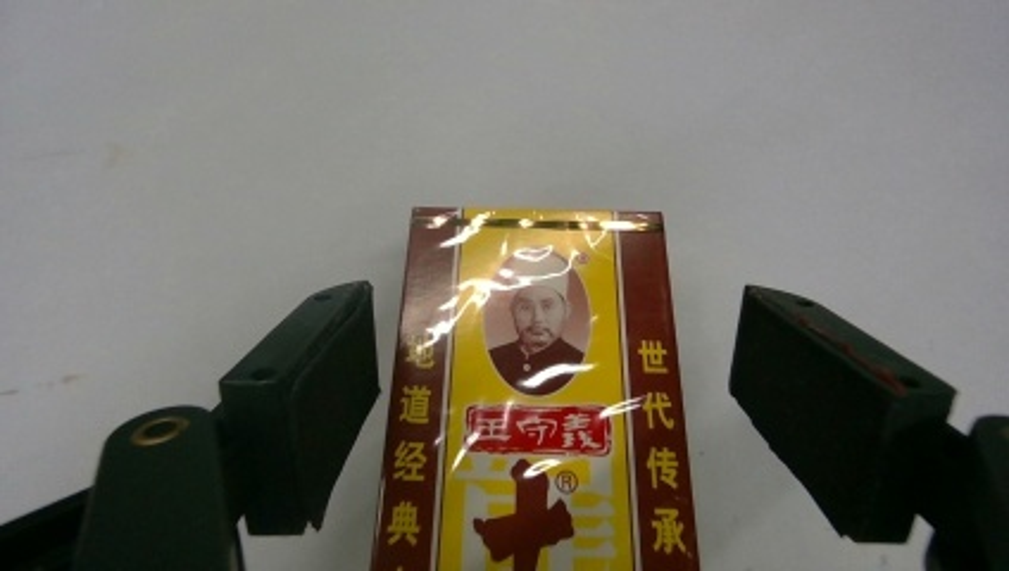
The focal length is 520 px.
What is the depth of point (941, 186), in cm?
15.1
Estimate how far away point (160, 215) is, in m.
0.15
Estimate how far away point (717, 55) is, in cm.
17.3
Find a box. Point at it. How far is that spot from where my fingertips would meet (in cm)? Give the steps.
Where the fingertips would meet: at (551, 315), depth ≈ 11.2 cm
Box: at (536, 465), depth ≈ 9.8 cm
Forward = object depth - fingertip depth = 9.8 - 11.2 = -1.4 cm
Right of the fingertips ≈ -0.4 cm
Down from the fingertips ≈ 2.8 cm
Distance = √(forward² + right² + down²) = √((-1.4)² + (-0.4)² + 2.8²) = 3.2 cm
